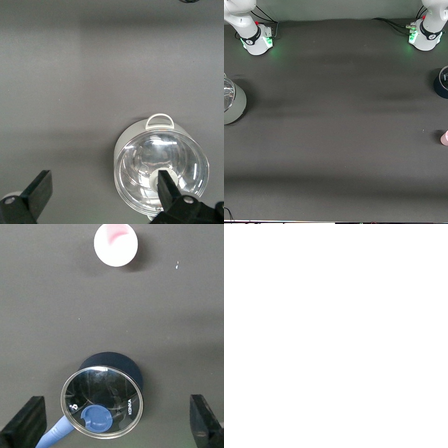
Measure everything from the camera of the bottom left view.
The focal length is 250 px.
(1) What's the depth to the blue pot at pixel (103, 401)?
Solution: Relative to the camera, the blue pot at pixel (103, 401) sits at a depth of 0.494 meters.
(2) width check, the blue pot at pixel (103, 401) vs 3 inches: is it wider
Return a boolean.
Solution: True
